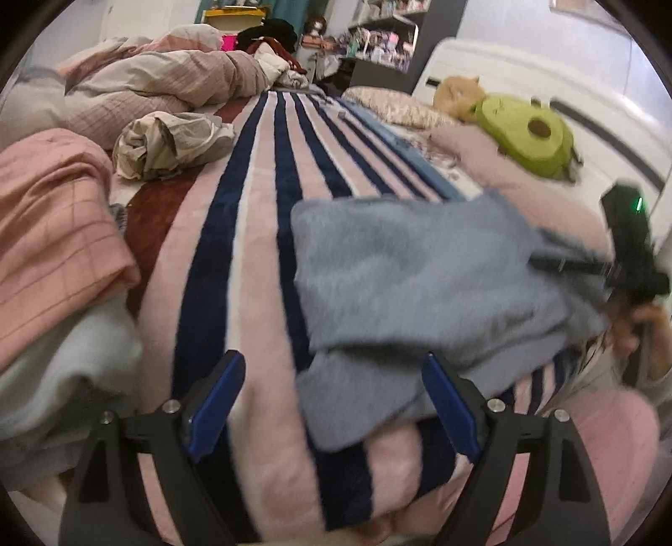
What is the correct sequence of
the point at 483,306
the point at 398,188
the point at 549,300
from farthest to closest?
the point at 398,188 > the point at 549,300 > the point at 483,306

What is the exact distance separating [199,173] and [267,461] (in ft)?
1.081

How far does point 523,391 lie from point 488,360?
69 millimetres

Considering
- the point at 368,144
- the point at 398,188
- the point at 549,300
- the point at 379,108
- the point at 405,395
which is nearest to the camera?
the point at 405,395

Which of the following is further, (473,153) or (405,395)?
(473,153)

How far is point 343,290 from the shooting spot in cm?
15.1

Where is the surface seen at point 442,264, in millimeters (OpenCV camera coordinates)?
(85, -14, 189)

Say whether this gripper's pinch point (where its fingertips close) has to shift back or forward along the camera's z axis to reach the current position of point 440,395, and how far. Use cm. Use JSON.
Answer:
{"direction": "back", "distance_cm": 4.2}

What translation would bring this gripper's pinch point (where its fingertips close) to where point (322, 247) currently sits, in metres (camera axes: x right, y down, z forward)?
(-0.007, -0.058, 0.035)

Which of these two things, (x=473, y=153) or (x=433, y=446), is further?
(x=473, y=153)

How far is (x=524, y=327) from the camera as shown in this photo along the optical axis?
17.4 centimetres

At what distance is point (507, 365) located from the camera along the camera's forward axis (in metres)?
0.160

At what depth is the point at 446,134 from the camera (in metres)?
0.655

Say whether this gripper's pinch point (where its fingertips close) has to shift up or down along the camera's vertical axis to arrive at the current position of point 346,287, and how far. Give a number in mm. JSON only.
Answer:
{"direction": "up", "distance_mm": 32}

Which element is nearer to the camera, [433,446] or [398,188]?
[433,446]

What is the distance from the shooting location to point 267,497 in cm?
9.7

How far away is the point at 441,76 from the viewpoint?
997mm

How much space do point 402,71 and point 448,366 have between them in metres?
1.705

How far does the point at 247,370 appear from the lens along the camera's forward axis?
137mm

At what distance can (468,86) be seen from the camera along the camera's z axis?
78.9 cm

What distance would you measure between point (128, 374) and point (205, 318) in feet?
0.246

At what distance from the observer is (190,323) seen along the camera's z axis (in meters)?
0.146

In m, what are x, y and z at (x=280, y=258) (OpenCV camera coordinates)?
(-0.044, -0.020, 0.208)

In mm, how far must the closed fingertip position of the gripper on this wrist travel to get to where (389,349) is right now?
31

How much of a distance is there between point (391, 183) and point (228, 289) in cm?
31.7

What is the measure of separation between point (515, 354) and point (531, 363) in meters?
0.026

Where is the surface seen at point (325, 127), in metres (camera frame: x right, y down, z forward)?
(-0.022, -0.404, 0.583)
